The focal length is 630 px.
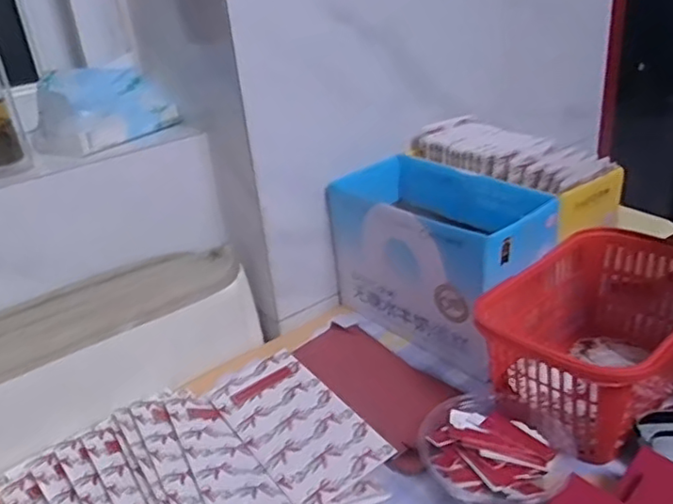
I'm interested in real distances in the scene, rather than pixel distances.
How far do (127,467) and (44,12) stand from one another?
55.0cm

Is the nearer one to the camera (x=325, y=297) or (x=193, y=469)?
(x=193, y=469)

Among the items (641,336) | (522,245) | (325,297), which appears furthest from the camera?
(325,297)

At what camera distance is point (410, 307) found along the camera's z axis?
25.84 inches

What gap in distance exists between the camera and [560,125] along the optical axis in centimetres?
116.8

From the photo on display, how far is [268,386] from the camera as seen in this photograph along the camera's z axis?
572 millimetres

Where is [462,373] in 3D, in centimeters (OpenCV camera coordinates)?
(12.8, 12.4, 63.7)

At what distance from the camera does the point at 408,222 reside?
61.0cm

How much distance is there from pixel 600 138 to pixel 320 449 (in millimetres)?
964

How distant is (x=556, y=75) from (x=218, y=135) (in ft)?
2.279

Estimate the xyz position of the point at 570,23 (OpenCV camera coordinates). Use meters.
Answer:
(0.392, -0.382, 1.050)

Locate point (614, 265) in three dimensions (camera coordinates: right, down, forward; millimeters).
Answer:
(283, 14, 639)

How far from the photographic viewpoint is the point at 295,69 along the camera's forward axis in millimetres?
650

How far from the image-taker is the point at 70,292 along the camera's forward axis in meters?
0.645

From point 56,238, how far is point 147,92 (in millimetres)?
190

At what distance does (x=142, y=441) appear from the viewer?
50.6cm

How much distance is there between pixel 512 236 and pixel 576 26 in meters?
0.668

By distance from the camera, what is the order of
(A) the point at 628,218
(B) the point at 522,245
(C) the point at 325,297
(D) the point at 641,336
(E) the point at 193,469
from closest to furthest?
1. (E) the point at 193,469
2. (B) the point at 522,245
3. (D) the point at 641,336
4. (C) the point at 325,297
5. (A) the point at 628,218

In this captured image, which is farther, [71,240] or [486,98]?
[486,98]

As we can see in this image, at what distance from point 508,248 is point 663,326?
0.201 metres

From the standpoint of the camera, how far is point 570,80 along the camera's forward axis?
3.687ft

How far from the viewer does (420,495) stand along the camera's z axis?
19.64 inches

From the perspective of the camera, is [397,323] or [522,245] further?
[397,323]
